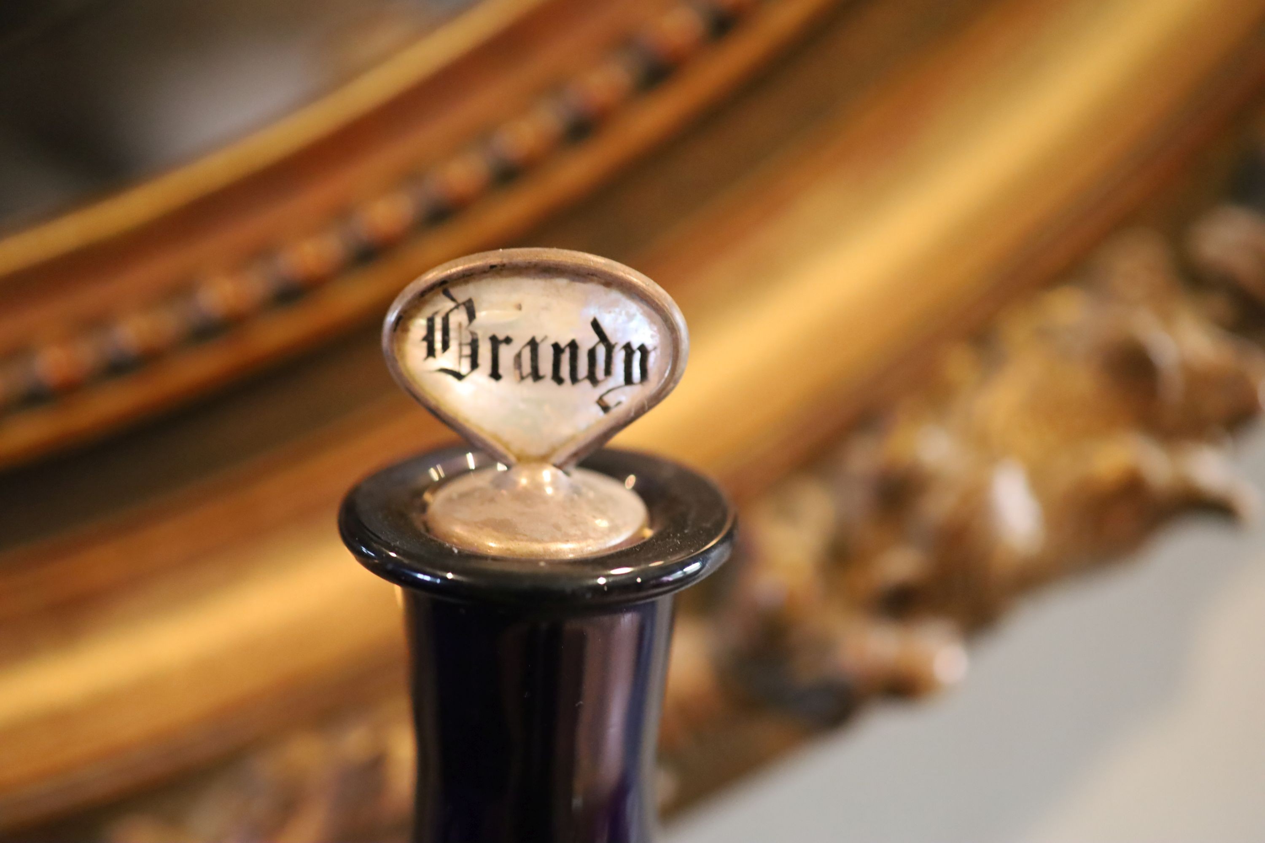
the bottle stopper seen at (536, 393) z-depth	12.5 centimeters.
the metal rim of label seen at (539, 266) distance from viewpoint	11.9 centimeters.
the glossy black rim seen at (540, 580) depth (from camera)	11.3 centimeters.
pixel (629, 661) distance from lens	12.6 centimeters.
